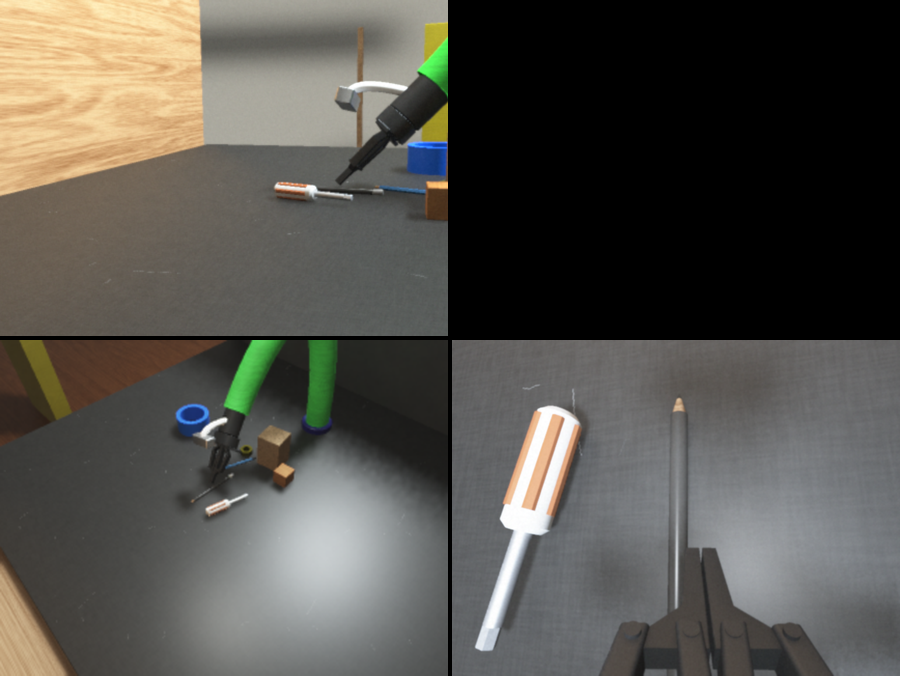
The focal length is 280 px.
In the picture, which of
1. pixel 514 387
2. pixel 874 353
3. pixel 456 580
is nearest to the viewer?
pixel 874 353

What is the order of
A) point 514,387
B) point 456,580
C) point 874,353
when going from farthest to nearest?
point 514,387, point 456,580, point 874,353

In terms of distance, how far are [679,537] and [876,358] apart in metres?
0.115

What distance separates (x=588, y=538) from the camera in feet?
0.458

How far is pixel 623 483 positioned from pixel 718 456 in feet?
0.159

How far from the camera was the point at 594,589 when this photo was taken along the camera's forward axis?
13.3 centimetres

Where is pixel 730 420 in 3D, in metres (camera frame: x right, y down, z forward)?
(0.025, -0.041, 0.134)

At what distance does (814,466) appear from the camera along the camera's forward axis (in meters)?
0.119

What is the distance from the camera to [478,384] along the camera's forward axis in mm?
186

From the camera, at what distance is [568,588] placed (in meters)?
0.137

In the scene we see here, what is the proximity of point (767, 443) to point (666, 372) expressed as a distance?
0.066 m

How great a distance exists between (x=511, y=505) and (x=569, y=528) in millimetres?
28

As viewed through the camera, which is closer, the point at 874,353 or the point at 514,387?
the point at 874,353

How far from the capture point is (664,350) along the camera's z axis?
15.2cm

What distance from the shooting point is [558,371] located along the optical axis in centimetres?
16.9

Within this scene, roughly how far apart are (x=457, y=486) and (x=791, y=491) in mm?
187

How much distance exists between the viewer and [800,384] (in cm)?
12.9

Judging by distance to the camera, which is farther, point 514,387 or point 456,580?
point 514,387

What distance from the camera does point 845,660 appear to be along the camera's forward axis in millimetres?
102

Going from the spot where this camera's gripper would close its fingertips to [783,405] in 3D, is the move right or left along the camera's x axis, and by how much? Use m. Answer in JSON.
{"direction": "right", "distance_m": 0.039}

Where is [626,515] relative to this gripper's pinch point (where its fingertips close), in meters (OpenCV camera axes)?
(-0.033, -0.016, 0.027)

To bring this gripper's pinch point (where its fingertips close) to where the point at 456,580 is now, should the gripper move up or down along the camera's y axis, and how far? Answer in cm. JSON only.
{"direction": "down", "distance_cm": 2.1}

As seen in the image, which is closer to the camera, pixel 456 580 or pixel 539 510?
pixel 539 510

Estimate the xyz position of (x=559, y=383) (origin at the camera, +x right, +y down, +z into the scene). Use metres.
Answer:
(-0.069, -0.073, 0.167)

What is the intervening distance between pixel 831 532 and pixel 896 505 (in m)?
0.025

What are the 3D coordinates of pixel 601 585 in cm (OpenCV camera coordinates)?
(-3.4, 3.6, 13.2)

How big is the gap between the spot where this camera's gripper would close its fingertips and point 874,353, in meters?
0.116
